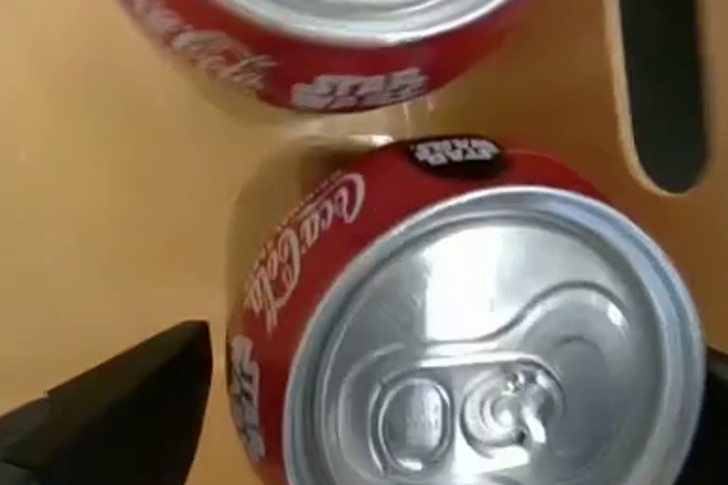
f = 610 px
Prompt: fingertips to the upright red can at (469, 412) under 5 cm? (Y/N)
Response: Y

